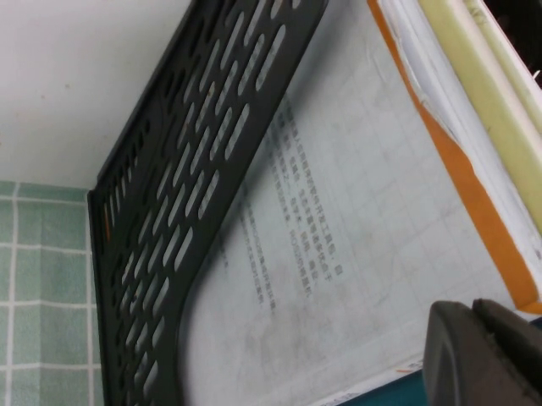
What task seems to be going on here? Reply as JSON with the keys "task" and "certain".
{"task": "handling books or papers in a black holder", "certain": false}
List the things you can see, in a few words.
Black slotted holder, printed paper, book-like items, checked cloth, gripper part
What depth would a depth sensor at the camera report for the surface at (x=279, y=24)? Use centimeters.
21.2
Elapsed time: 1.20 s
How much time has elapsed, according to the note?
The elapsed time is 1.20 s.
Which is nearer to the camera, would you say: the slotted wall at pixel (x=195, y=194) or the surface at (x=40, y=145)?
slotted wall at pixel (x=195, y=194)
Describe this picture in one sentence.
A close, tilted view shows a black slotted holder with printed paper and some book-like items beside it, on a green checked cloth, with a dark gripper part at the lower right.
Along the viewing direction, how far away is the surface at (x=155, y=24)? Use centimeters.
29.9
